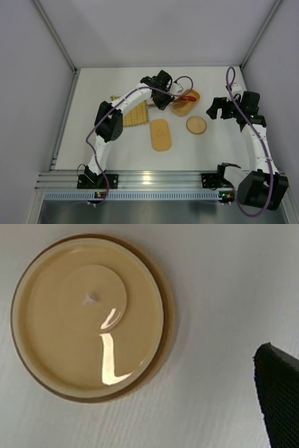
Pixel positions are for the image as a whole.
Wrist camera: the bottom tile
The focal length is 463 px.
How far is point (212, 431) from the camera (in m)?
0.29
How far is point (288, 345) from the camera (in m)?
0.28
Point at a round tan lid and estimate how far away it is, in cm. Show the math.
Location: (90, 316)
Opposite edges: (43, 251), (137, 383)
Span in pixels = √((137 - 43)² + (383 - 251)²) = 162 px
Actual span ≈ 10.8 cm
Depth = focal length × actual span / span in pixels = 463 × 10.8 / 162 = 30.9 cm
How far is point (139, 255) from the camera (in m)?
0.30
